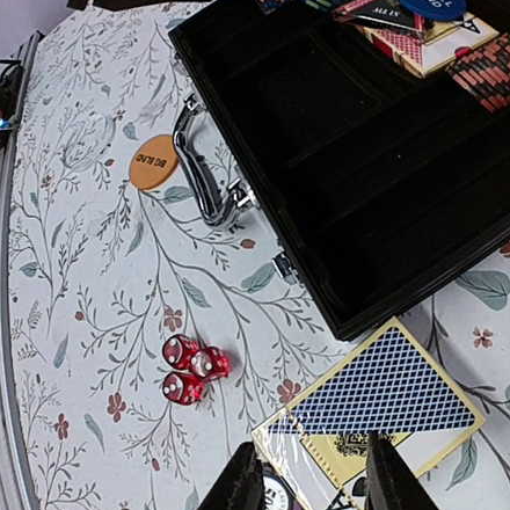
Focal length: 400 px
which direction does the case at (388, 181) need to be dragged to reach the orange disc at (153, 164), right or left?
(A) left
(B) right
A

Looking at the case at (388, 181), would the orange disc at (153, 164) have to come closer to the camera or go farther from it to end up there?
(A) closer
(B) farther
A

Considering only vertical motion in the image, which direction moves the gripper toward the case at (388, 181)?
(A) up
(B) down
A

